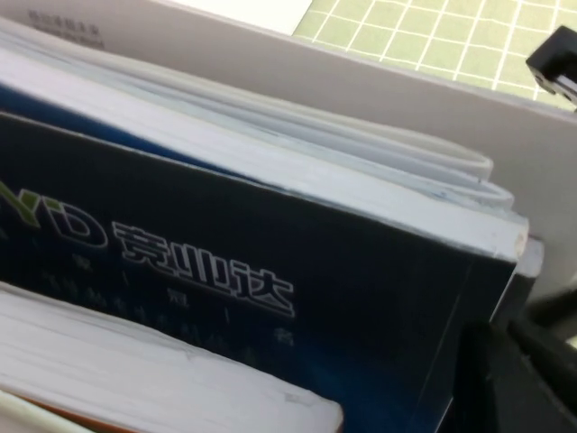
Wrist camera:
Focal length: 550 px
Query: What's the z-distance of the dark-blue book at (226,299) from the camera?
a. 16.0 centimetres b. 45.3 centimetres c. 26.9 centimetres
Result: a
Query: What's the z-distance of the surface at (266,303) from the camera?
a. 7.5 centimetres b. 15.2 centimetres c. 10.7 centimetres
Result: b
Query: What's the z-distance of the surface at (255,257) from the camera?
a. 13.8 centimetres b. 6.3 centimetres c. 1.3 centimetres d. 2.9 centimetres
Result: a
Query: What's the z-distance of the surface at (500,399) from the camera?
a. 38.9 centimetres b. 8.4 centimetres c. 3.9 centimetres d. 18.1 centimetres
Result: b
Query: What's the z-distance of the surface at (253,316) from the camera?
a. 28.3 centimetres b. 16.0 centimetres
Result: b
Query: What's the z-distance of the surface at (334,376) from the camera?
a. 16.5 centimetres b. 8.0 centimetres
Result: a
